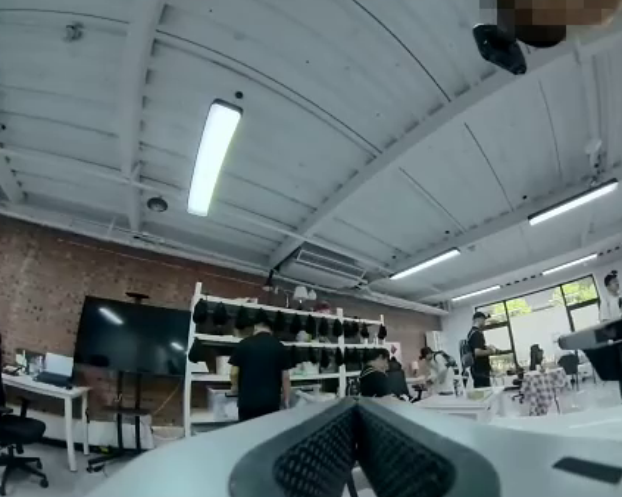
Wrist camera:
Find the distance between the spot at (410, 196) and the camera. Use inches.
94.4 in
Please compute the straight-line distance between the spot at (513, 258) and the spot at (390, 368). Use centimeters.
333.6 cm
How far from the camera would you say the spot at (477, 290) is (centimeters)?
400.4 cm
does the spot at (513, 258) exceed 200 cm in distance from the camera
yes
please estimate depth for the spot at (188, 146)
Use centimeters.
197.5 cm
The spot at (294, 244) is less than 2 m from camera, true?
no
